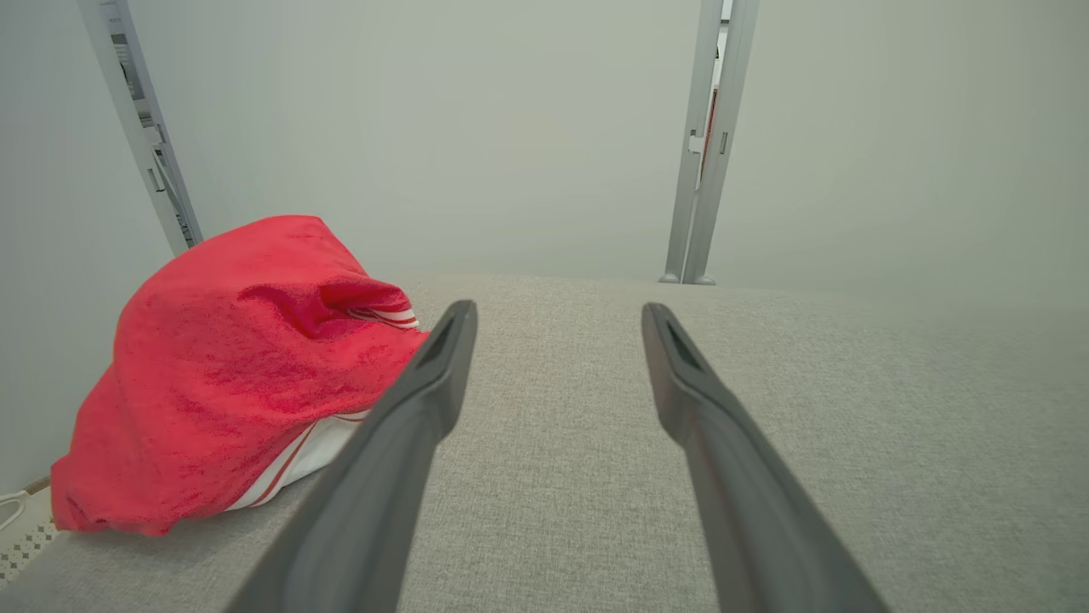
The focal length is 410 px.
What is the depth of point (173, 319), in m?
0.233
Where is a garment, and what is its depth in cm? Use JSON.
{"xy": [266, 341], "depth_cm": 22.6}
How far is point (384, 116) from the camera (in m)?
0.728
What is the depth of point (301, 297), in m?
0.244
